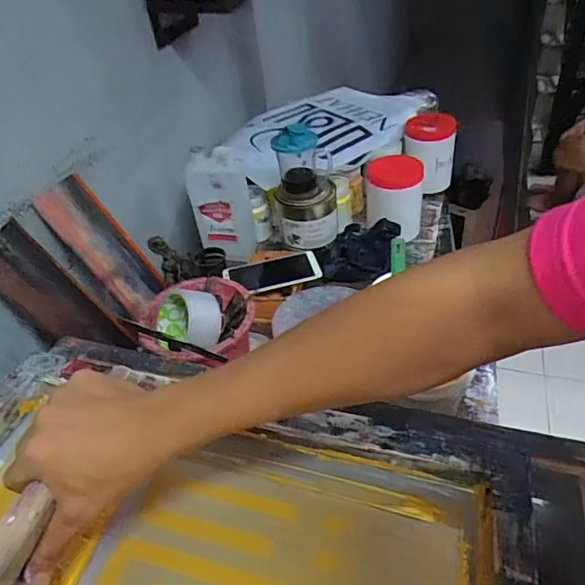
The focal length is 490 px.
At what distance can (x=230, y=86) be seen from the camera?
3.847 feet

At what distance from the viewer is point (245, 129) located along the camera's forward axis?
1.092 meters

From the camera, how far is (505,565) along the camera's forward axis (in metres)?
0.345

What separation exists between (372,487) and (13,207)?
1.848 feet

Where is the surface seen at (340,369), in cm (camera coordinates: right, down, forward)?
(3.1, 4.9, 31.1)

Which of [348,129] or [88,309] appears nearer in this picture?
[88,309]

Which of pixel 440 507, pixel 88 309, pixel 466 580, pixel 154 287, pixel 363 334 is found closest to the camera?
pixel 363 334

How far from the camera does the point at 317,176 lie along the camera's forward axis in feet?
2.869

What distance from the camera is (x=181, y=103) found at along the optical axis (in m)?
1.217

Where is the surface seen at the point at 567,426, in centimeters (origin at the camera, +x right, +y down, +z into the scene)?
(81.8, 39.7, 146.5)

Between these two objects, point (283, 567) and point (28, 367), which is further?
point (28, 367)

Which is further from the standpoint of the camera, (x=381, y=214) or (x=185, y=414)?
(x=381, y=214)

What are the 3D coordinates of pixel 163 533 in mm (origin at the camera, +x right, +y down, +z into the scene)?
(-107, 199, 408)

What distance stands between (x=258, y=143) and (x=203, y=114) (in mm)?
289

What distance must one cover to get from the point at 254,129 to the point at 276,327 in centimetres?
53.2

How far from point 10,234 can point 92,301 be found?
13.8 cm

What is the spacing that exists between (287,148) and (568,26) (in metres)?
1.990

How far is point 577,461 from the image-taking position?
17.06 inches

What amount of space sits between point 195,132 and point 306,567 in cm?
112.8

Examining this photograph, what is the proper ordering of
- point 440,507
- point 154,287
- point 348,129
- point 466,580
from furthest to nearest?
point 348,129 → point 154,287 → point 440,507 → point 466,580

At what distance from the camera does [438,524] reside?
399 millimetres

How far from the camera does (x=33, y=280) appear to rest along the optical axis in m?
0.641

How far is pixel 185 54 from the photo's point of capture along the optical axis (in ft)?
3.438
